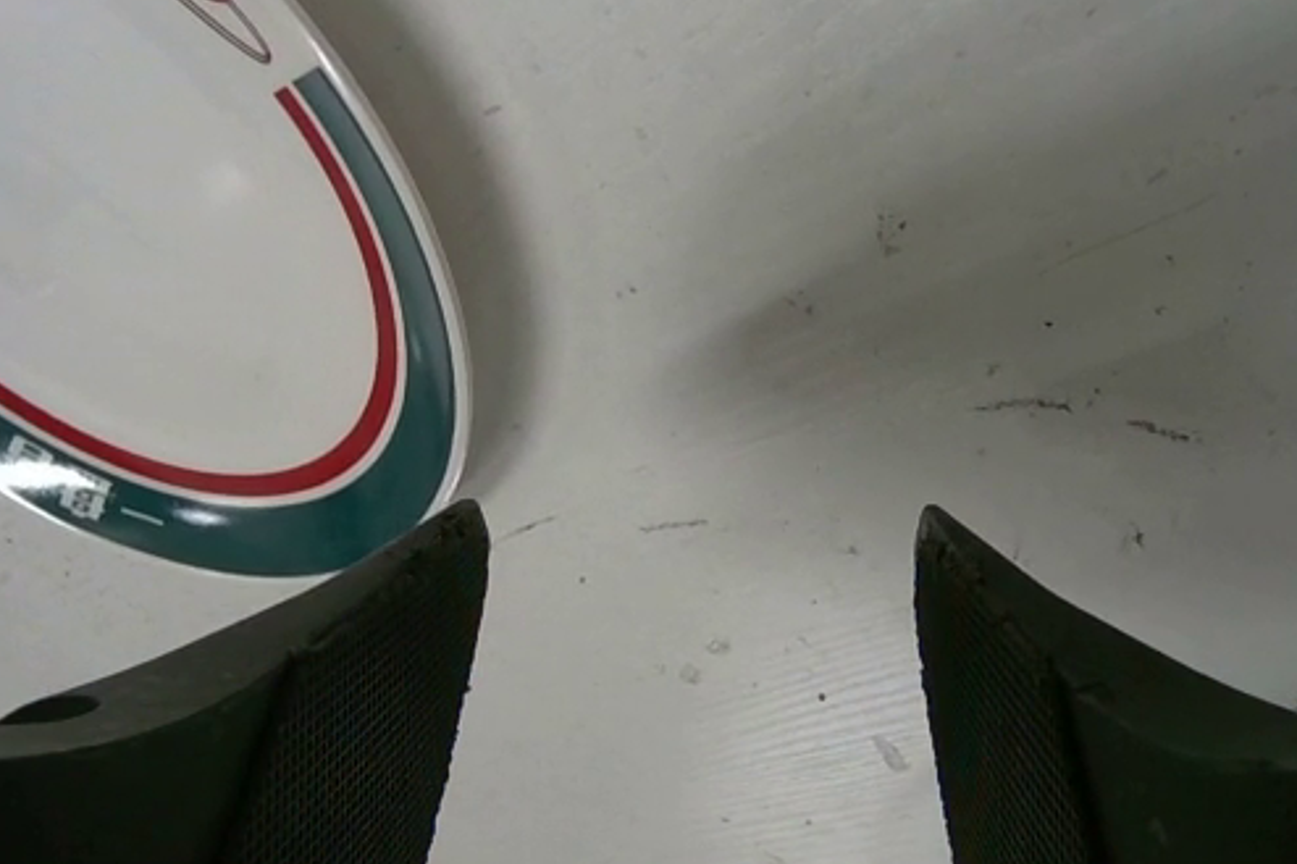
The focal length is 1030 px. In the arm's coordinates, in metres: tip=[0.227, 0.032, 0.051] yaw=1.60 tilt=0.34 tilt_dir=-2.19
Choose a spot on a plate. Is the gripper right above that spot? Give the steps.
Plate: at (182, 334)
Where the gripper would land: (773, 358)
Offset right in the picture ~ -0.128 m
Offset up in the picture ~ -0.017 m (measured parallel to the ground, though from here the point appears above the landing spot)
Picture right, in the arm's axes = (cos(yaw), sin(yaw)) = (cos(1.60), sin(1.60)) = (-0.029, 1.000)
Picture up, in the arm's axes = (-sin(yaw), cos(yaw)) = (-1.000, -0.029)
Move = offset right * picture right + offset up * picture up = -0.128 * (-0.029, 1.000) + (-0.017) * (-1.000, -0.029) = (0.021, -0.128) m
Goal = tip + move = (0.227, 0.032) + (0.021, -0.128) = (0.248, -0.096) m
Distance to move = sqrt(0.021**2 + (-0.128)**2) = 0.130 m
Lined up (within 0.02 m)? 0.130 >= 0.02, so no
